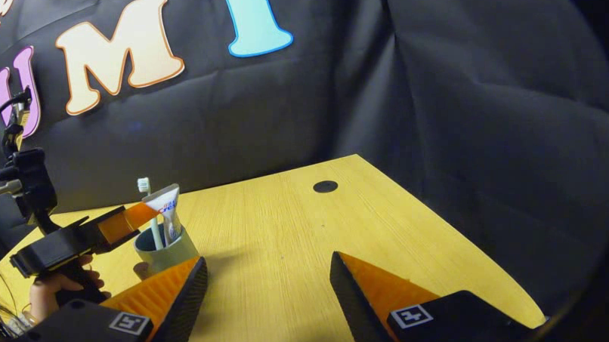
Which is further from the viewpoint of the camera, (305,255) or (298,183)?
(298,183)

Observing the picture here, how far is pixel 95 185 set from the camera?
1.690 ft

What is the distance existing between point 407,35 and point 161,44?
0.676m

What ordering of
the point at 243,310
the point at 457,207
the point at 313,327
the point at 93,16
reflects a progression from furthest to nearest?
the point at 457,207
the point at 93,16
the point at 243,310
the point at 313,327

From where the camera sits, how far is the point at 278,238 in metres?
0.389

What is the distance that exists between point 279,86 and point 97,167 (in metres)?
0.574

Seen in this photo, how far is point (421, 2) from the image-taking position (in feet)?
1.454

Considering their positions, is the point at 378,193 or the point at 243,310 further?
the point at 378,193

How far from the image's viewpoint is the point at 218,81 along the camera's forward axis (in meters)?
0.529

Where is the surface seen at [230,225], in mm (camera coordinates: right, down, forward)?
(-138, 120, 441)

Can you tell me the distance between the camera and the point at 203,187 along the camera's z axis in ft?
2.044

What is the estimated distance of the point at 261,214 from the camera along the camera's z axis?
18.48 inches

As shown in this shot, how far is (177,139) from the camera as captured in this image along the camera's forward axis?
552 millimetres

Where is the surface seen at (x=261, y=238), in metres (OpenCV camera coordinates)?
(-0.069, 0.130, 0.395)

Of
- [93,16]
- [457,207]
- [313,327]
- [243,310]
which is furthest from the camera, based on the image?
[457,207]

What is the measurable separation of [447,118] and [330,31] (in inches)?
16.45

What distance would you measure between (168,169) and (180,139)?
0.103 meters

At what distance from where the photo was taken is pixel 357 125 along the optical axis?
27.33 inches

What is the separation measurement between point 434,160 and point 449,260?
0.493m

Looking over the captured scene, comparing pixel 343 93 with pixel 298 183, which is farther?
pixel 343 93

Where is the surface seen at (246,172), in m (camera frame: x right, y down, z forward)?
(-0.155, 0.005, 0.641)

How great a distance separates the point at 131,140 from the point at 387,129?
2.412 feet

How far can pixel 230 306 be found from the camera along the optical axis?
256mm
